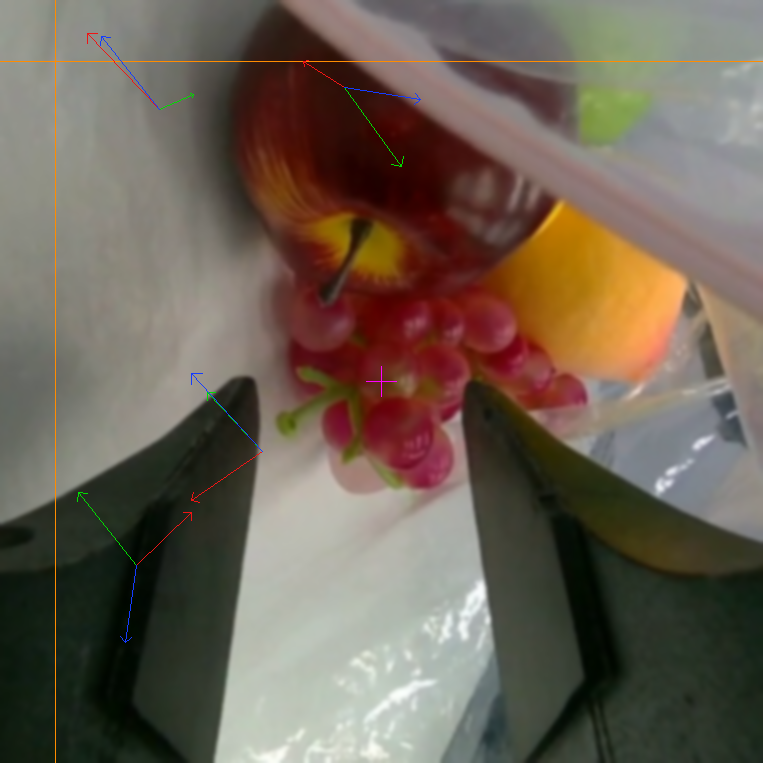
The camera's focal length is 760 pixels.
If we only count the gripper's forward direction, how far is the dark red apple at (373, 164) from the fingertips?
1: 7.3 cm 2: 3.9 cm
2
